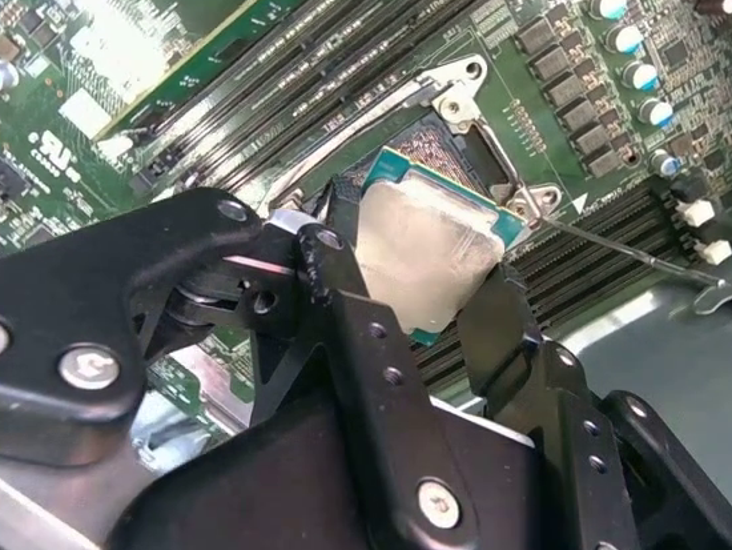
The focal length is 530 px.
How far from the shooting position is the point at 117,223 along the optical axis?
0.282 ft

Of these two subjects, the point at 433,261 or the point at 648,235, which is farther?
the point at 648,235

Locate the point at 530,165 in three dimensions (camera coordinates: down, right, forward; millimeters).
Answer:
(-40, 60, 192)

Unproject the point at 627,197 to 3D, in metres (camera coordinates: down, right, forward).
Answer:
(-0.029, 0.099, 0.195)

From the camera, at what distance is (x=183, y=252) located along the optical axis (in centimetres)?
8.8

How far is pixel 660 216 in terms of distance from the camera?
0.196 metres

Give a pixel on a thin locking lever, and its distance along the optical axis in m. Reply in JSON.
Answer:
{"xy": [626, 251], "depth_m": 0.207}

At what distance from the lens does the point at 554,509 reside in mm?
74

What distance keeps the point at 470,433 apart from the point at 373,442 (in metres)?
0.025

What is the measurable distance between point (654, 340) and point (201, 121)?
0.619 ft

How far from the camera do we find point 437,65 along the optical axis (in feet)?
0.574

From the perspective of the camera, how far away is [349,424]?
0.236 ft

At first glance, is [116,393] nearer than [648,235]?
Yes

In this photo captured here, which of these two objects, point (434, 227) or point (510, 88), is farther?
point (510, 88)

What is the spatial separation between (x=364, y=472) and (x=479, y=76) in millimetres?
148

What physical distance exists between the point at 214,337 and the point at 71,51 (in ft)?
0.389

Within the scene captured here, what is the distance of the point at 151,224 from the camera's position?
0.090 metres

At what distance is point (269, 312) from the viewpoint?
0.107m
